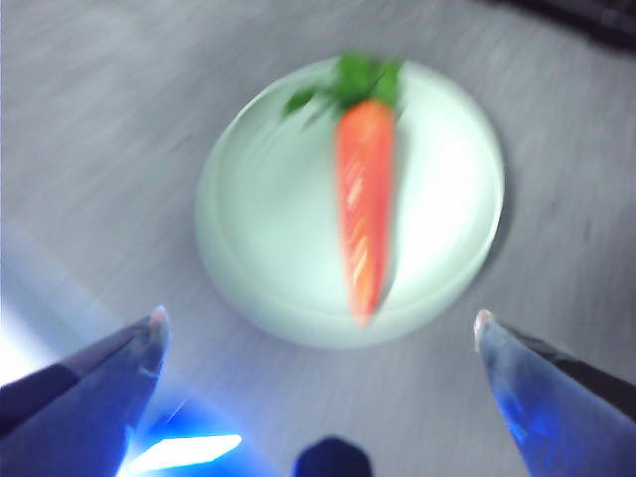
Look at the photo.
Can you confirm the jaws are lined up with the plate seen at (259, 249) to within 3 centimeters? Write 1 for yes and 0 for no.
0
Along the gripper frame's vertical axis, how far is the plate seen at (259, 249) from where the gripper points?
5.1 centimeters down
